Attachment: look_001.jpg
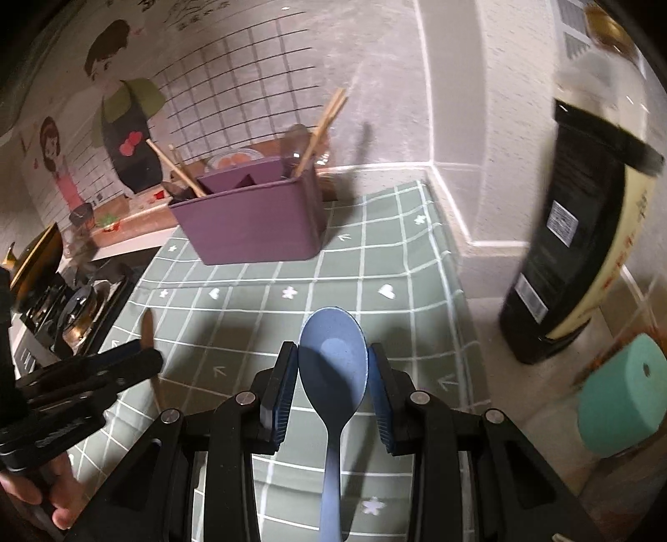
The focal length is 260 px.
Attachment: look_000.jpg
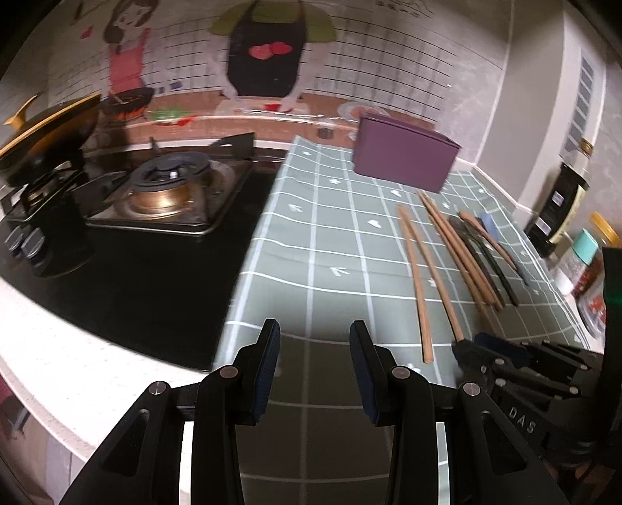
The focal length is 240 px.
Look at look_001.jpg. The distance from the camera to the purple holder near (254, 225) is 0.273 m.
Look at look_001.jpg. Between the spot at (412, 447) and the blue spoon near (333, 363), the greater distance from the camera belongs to the blue spoon near (333, 363).
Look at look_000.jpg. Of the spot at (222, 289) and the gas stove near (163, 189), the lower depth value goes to the spot at (222, 289).
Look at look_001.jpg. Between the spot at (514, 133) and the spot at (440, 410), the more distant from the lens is the spot at (514, 133).
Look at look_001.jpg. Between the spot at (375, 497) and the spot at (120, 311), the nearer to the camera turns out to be the spot at (375, 497).
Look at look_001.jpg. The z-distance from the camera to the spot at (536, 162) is 0.132 m.
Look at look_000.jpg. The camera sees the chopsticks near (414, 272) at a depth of 0.229 m.
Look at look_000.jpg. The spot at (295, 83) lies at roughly 0.421 m from the camera.
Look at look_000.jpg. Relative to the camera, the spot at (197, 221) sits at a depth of 0.225 m.
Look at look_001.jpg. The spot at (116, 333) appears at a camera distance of 0.263 m.
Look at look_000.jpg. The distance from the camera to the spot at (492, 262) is 0.264 m.
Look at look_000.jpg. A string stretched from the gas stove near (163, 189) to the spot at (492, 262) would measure 0.429 m.
